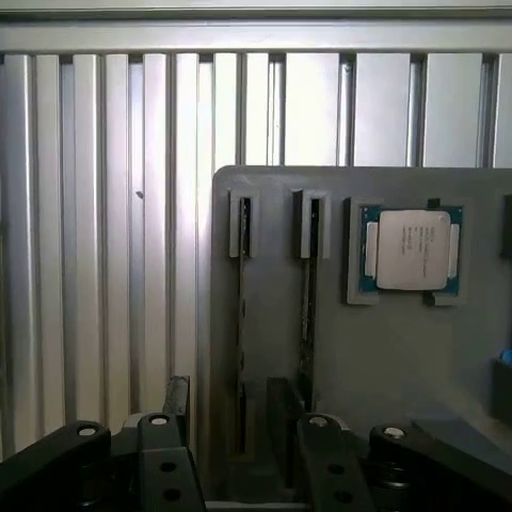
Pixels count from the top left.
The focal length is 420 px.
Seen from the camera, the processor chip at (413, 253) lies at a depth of 8.7 in.
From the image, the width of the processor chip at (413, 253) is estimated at 1.5 in.
